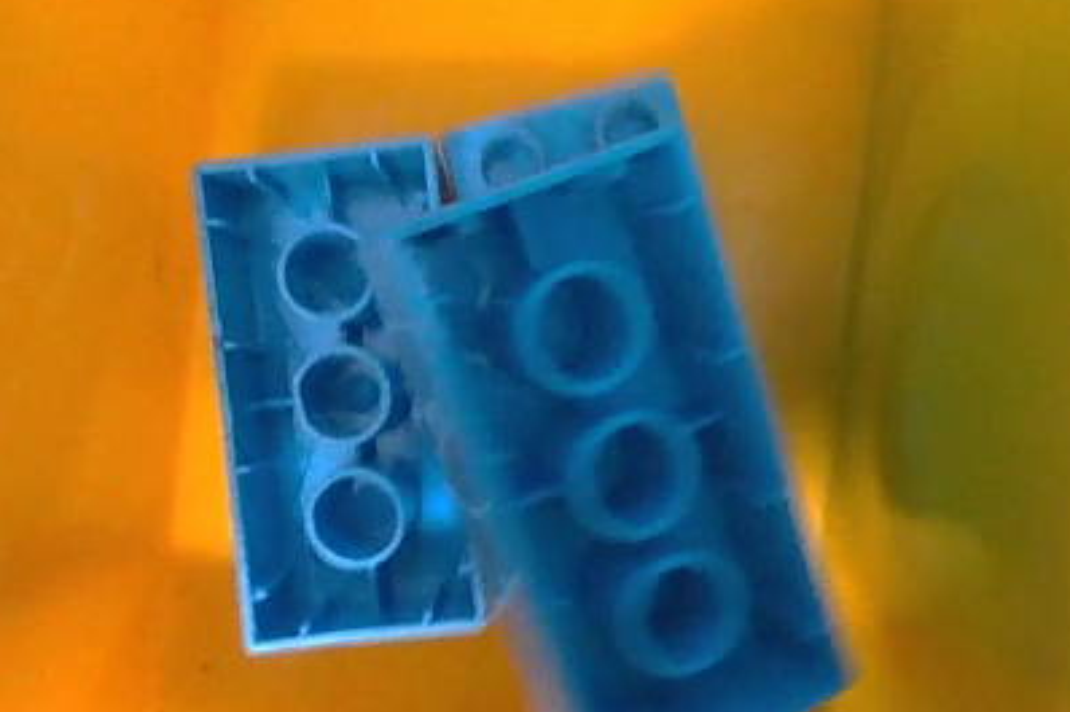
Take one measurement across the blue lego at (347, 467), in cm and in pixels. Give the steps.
Physical size ≈ 6.2 cm
Opposite edges: (315, 154), (365, 641)
Size in the image = √((365 - 315)² + (641 - 154)²) = 490 px
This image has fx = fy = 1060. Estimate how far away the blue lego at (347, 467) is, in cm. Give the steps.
Depth = focal length × physical size / size in the image = 1060 × 6.2 / 490 = 13.4 cm
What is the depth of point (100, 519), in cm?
13.5
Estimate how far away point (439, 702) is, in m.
0.16
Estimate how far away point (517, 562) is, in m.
0.11
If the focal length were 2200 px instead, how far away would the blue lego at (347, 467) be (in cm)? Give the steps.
Depth = focal length × physical size / size in the image = 2200 × 6.2 / 490 = 27.8 cm
